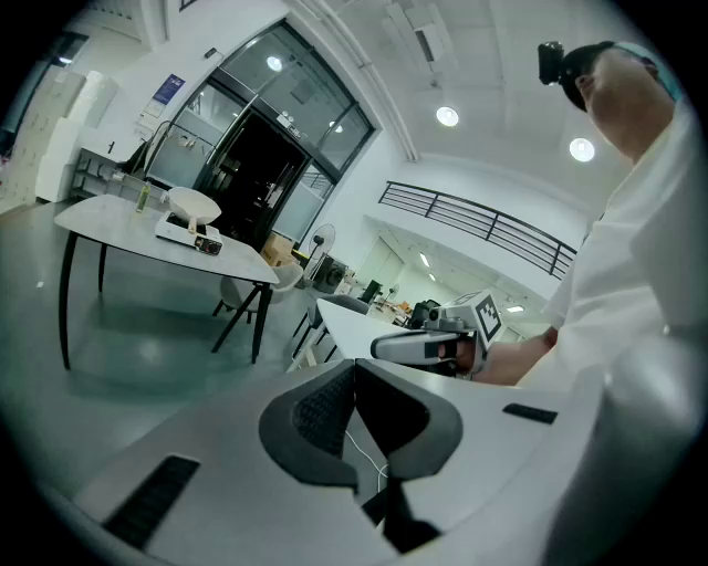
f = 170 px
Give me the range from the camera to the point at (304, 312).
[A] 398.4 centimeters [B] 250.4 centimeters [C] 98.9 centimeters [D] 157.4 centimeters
B
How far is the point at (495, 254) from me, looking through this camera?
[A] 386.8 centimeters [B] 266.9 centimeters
B
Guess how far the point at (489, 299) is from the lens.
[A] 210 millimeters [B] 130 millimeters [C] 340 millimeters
A
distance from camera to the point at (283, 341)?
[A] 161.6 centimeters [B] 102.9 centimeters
A
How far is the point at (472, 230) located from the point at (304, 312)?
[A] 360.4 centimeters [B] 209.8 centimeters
A
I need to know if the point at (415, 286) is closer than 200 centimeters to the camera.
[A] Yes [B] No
B
